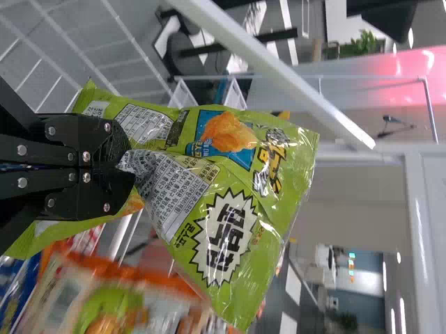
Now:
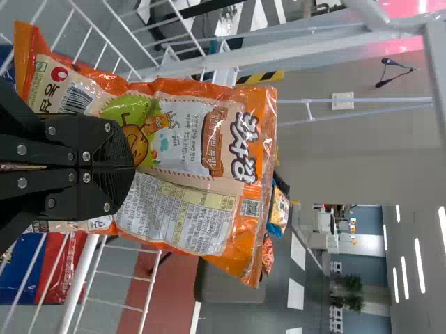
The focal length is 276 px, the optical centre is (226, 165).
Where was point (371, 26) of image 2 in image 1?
[356, 147]
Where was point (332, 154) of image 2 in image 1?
[331, 200]
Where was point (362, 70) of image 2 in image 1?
[366, 119]
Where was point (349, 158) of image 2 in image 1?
[348, 206]
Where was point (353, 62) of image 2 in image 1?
[357, 111]
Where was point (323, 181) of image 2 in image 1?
[321, 223]
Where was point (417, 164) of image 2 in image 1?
hidden
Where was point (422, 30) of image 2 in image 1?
[401, 159]
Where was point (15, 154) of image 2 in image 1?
on the gripper
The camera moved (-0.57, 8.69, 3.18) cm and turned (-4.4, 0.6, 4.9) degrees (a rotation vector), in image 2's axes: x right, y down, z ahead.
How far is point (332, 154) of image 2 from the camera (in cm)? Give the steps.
Same point in image 1: (331, 200)
Lens distortion: small
Corrected for the turn = (331, 200) rotated by (4.4, -0.6, -4.9) degrees = (329, 170)
Disparity in y = 170 − 154 = 16 px
Pixels from centre = 170 − 165 = 5 px
Depth = (focal length × move down − pixels from centre × move ahead) ÷ disparity = (276 × 8.69 − 5 × 3.18) ÷ 16 = (2398.44 − 15.9) ÷ 16 = 2382.54 ÷ 16 = 148.9 cm
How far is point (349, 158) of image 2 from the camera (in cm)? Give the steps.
Same point in image 1: (348, 206)
Lens distortion: small
Corrected for the turn = (348, 206) rotated by (4.4, -0.6, -4.9) degrees = (346, 174)
Disparity in y = 174 − 158 = 16 px
Pixels from centre = 174 − 165 = 9 px
Depth = (focal length × move down − pixels from centre × move ahead) ÷ disparity = (276 × 8.69 − 9 × 3.18) ÷ 16 = (2398.44 − 28.62) ÷ 16 = 2369.82 ÷ 16 = 148.1 cm
